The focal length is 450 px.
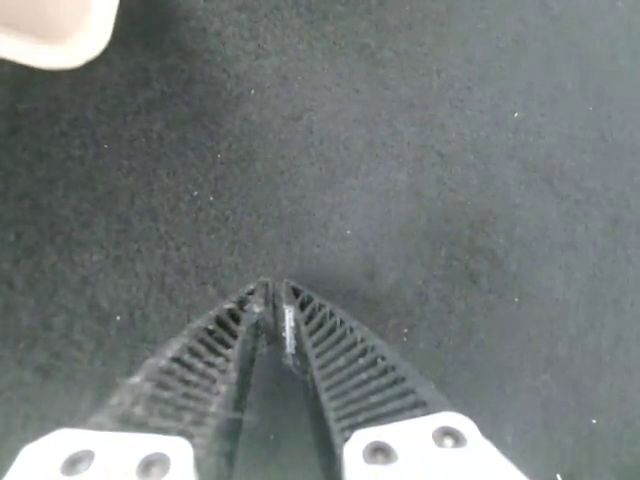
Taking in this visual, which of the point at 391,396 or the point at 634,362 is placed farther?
the point at 634,362

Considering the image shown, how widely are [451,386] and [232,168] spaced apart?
111mm

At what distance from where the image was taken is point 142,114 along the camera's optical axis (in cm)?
14.9

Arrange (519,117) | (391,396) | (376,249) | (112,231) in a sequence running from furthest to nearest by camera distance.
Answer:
(519,117), (376,249), (112,231), (391,396)

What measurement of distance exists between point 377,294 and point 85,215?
9.9 cm

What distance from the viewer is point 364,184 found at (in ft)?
0.548

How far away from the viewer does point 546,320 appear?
181 mm

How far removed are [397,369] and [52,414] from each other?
99 millimetres

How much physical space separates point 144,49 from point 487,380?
0.555ft

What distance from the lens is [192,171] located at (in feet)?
0.492

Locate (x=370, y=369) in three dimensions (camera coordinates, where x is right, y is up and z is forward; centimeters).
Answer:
(1.2, -2.9, 9.7)

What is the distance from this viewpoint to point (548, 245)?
187 mm

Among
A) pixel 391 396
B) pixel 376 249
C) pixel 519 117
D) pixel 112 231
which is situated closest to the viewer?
pixel 391 396

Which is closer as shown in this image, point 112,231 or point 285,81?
point 112,231

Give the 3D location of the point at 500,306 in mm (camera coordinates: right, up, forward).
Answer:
(72, -28, 176)

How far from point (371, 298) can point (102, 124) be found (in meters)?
0.106

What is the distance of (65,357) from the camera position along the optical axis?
131 mm

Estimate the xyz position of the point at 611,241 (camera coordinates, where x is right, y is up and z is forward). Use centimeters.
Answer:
(12.8, -0.3, 19.7)

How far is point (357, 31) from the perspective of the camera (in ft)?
0.581

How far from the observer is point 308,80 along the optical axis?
0.168 meters

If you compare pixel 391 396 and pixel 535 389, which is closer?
pixel 391 396

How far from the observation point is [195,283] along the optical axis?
0.144m

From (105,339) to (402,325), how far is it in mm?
98
